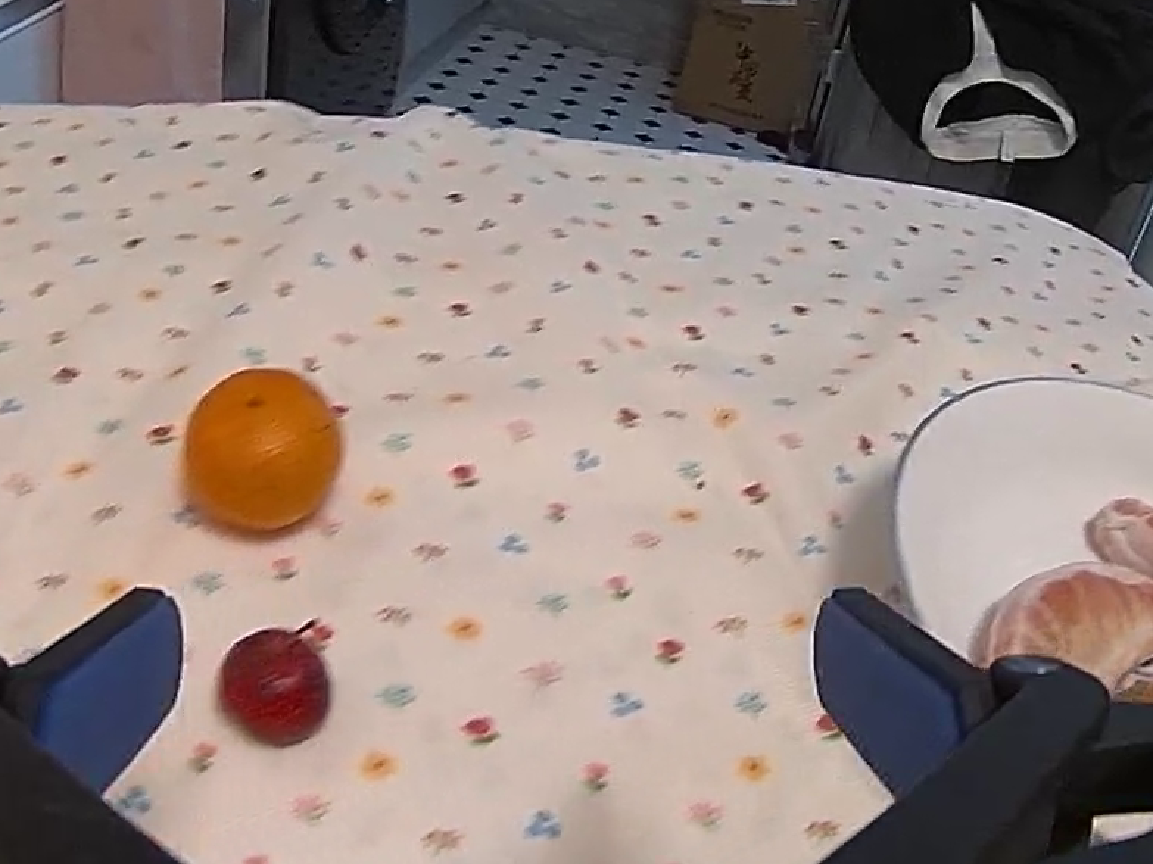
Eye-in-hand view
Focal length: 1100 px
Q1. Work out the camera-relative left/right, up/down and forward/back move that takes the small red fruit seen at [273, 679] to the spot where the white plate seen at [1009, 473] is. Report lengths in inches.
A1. Right: 8.2 in, up: 1.3 in, forward: 3.6 in

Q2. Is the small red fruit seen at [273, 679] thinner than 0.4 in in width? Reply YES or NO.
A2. NO

